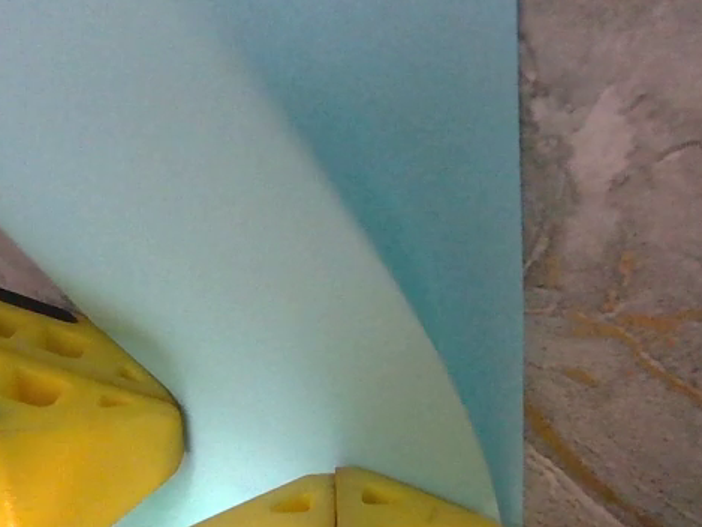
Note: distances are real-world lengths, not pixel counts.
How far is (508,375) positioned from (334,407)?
0.030 meters

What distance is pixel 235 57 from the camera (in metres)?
0.086

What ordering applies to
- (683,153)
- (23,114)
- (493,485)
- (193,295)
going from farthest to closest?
(23,114)
(193,295)
(493,485)
(683,153)

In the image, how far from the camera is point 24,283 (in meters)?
0.154

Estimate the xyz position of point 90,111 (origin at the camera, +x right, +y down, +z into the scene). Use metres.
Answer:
(-0.051, -0.030, 0.113)

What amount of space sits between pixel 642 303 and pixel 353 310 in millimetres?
38

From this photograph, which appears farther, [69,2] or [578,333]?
[69,2]

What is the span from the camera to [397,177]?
0.244 feet

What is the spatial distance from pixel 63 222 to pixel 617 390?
4.65 inches

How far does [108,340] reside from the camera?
12.8 centimetres

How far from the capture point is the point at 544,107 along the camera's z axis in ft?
0.203

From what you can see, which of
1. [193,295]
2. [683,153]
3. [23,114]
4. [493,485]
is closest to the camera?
[683,153]

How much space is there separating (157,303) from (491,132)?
0.075m

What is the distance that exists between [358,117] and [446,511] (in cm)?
5.2

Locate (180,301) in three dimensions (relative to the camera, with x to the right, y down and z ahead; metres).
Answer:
(-0.032, 0.007, 0.109)

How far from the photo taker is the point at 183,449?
12.0 cm

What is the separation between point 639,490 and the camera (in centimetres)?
6.5

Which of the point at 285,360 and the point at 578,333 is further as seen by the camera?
the point at 285,360

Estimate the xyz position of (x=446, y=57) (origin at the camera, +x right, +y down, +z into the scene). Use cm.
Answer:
(1.1, -2.3, 6.7)

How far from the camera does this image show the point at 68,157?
0.402ft

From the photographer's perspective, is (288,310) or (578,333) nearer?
(578,333)

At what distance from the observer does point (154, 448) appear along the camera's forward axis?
0.112m

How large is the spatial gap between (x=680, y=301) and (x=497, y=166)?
2.3 cm
